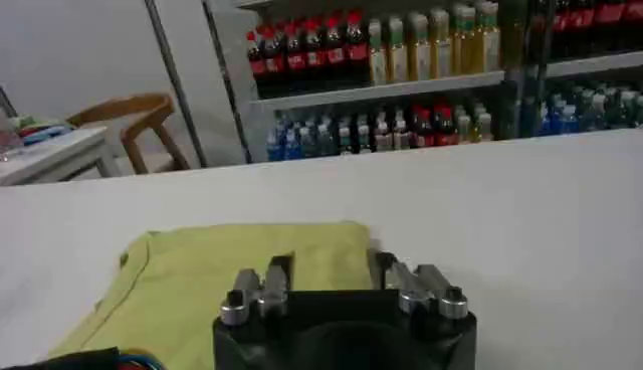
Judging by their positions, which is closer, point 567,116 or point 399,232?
point 399,232

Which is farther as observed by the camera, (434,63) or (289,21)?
(289,21)

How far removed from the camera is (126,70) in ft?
6.248

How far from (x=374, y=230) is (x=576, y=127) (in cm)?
116.0

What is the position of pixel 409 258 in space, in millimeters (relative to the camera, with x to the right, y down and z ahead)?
(76, 61, 301)

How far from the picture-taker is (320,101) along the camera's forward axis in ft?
3.927

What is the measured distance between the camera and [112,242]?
0.410 meters

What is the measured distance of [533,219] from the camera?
0.318 metres

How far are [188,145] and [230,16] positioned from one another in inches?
31.91

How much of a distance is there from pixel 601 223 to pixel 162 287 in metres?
0.414

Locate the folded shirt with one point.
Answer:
(221, 276)

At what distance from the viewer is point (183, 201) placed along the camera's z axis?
478 mm

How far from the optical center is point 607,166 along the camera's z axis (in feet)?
1.236

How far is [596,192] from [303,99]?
0.994m

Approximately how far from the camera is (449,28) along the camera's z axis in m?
1.095

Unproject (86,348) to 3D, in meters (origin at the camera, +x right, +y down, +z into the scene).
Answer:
(-0.195, 0.128, 0.269)

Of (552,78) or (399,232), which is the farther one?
(552,78)

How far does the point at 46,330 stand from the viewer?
29.7 centimetres
